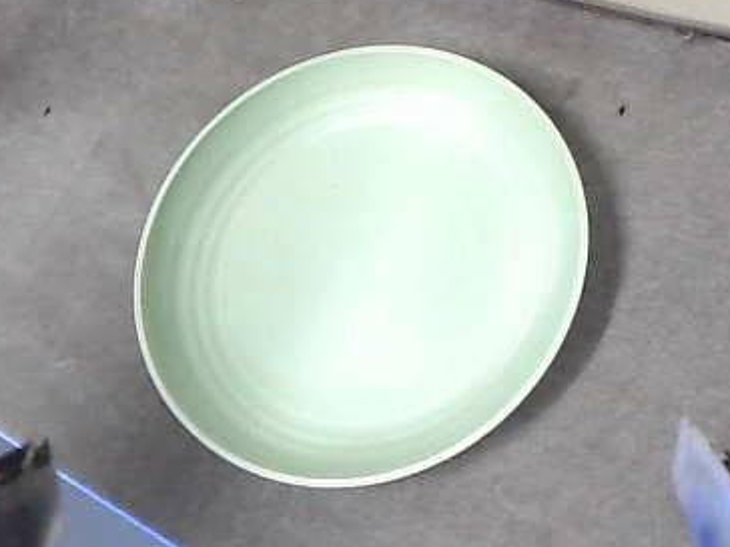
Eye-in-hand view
Prompt: What is the depth value of the plate at (363, 261)? Use cm.
Response: Close to 39.2 cm.

Prompt: From where the camera sits, does the point at (452, 403) lie nearer than the point at (49, 353)? Reply YES or NO.
Response: YES

Prompt: Which one's nearer, the point at (127, 329) or the point at (396, 493)?
Response: The point at (396, 493) is closest.

Prompt: Where along the depth axis is the point at (480, 195), counting from the camera? Use cm.
Response: It's about 38.0 cm away.

Prompt: how far between the plate at (363, 261) and the point at (396, 493)
Use cm.
Response: 10.0 cm

Prompt: distance camera the point at (406, 491)
Use cm.
Response: The depth is 35.8 cm.

Prompt: Is the separation between the point at (708, 9) and the camera under 72 cm? Reply YES or NO.
Response: YES

Prompt: How far apart are the point at (49, 353) and the point at (452, 403) in real space, point to point? Use cm.
Response: Estimated: 20.1 cm.

